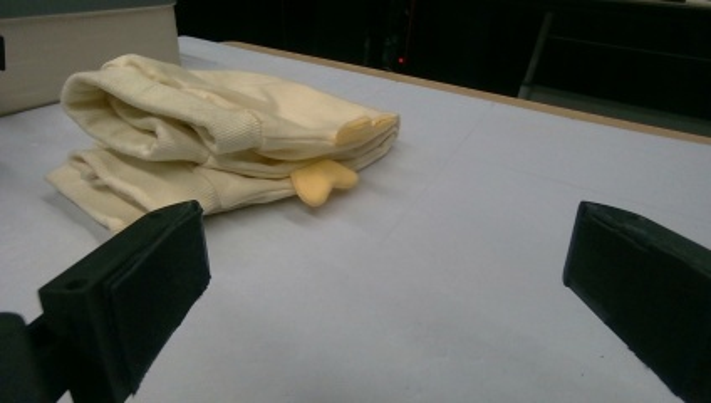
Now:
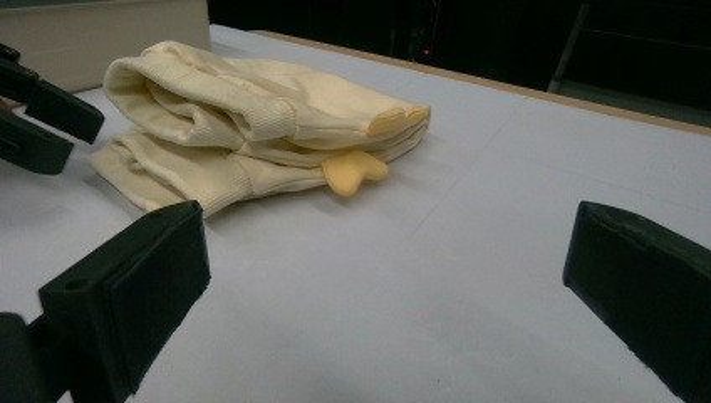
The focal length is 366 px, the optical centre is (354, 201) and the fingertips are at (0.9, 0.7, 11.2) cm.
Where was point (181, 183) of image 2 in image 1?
[146, 199]
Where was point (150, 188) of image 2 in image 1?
[113, 205]
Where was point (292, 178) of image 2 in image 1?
[261, 190]
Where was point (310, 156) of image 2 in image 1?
[279, 167]
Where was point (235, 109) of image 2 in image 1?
[199, 123]
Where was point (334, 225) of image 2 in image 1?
[305, 236]
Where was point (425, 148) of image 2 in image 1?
[395, 156]
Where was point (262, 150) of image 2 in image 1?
[229, 162]
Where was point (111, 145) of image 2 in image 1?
[71, 161]
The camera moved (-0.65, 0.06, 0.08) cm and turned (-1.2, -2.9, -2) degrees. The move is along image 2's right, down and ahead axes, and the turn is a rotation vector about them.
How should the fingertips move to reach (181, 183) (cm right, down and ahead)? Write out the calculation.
Same point in image 1: (146, 199)
Lens distortion: small, but the shift is too small to rely on once the turn is undone
Depth ≈ 18.6 cm
Right of the camera = (x - centre x) · depth / focal length = (181 - 354) · 18.6 / 366 = -8.8 cm
Down from the camera = (y - centre y) · depth / focal length = (183 - 201) · 18.6 / 366 = -0.9 cm
Offset = (right, down, depth) - fingertips = (-8.8, -0.9, 18.6) - (0.9, 0.7, 11.2) = (-9.7, -1.6, 7.4) cm
Between the fingers? no
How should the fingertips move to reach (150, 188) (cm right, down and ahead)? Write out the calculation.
Same point in image 1: (113, 205)
Lens distortion: small
Without the rotation = (113, 205) rotated by (1.2, 2.9, 2) degrees = (139, 189)
Parallax in x = 139 - 150 = -11 px
Pixels from centre = 139 - 354 = -215 px
Depth = (focal length · move right - pixels from centre · move ahead) / parallax = (366 · (-0.65) - (-215) · 0.08) / (-11) = (-237.9 - (-17.2)) / (-11) = -220.7 / (-11) = 20.1 cm
Right of the camera = (x - centre x) · depth / focal length = (150 - 354) · 20.1 / 366 = -11.2 cm
Down from the camera = (y - centre y) · depth / focal length = (188 - 201) · 20.1 / 366 = -0.7 cm
Offset = (right, down, depth) - fingertips = (-11.2, -0.7, 20.1) - (0.9, 0.7, 11.2) = (-12.1, -1.4, 8.9) cm
Between the fingers? no
